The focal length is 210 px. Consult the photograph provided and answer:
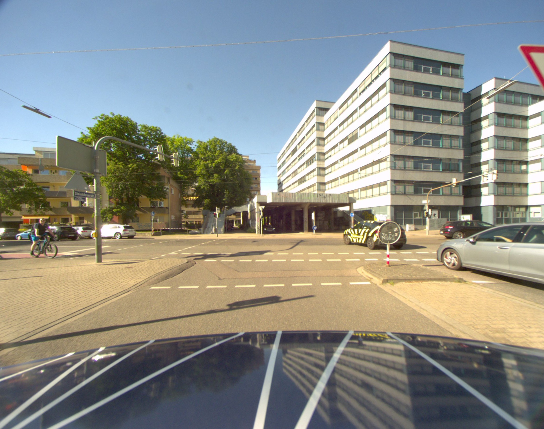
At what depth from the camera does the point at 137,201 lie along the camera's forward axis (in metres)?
34.1

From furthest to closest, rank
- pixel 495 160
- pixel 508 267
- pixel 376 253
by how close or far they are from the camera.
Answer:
1. pixel 495 160
2. pixel 376 253
3. pixel 508 267

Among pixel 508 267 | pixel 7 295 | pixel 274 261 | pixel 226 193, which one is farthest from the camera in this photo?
pixel 226 193

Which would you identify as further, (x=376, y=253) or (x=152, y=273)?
(x=376, y=253)

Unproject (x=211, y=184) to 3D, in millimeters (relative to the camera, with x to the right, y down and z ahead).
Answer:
(-14238, -6993, 51442)

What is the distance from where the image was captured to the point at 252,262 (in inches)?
343

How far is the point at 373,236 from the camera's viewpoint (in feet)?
34.3

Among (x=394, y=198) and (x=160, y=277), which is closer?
(x=160, y=277)

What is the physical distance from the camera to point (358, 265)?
759 centimetres

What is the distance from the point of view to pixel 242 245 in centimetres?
1518

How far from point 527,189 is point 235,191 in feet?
177

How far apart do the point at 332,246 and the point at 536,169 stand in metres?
45.8

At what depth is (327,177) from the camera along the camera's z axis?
52.6m

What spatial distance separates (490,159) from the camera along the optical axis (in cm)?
3384

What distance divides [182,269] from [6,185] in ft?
130

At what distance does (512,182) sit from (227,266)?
49832 mm

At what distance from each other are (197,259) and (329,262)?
19.0 feet

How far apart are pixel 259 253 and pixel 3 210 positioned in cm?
3906

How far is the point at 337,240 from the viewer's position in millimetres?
16928

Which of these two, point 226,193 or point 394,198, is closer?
point 394,198

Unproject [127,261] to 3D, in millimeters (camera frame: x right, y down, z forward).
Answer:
(-6544, 2144, 9804)

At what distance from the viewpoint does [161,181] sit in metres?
34.1

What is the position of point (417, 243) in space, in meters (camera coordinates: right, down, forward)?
(10.27, 2.05, 14.40)
